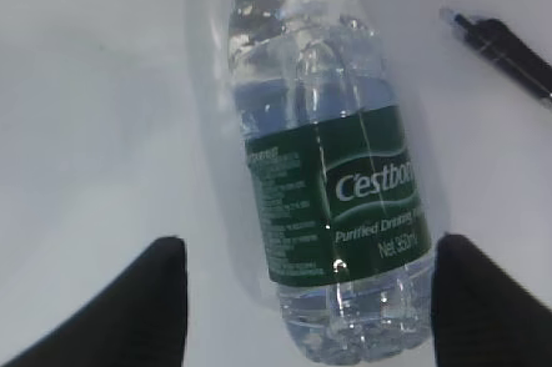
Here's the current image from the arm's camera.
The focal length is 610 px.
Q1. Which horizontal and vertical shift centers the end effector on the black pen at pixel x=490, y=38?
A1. 0.078 metres right; 0.010 metres up

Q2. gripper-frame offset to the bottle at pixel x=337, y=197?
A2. 0.010 metres right; 0.025 metres down; 0.079 metres forward

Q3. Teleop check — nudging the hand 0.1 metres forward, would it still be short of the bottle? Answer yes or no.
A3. no

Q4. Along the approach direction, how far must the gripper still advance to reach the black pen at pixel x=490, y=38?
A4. 0.157 metres

